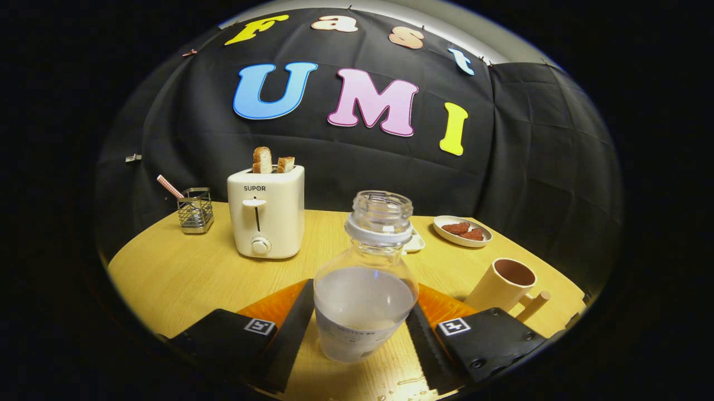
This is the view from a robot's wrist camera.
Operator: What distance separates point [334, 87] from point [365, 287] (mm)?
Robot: 688
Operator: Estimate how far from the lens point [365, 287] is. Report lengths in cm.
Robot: 9.1
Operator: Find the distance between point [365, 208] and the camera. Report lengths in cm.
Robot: 9.1
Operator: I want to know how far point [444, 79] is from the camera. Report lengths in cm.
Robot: 62.0
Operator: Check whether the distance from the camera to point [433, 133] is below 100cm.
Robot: yes
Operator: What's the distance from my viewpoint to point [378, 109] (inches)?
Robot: 22.9
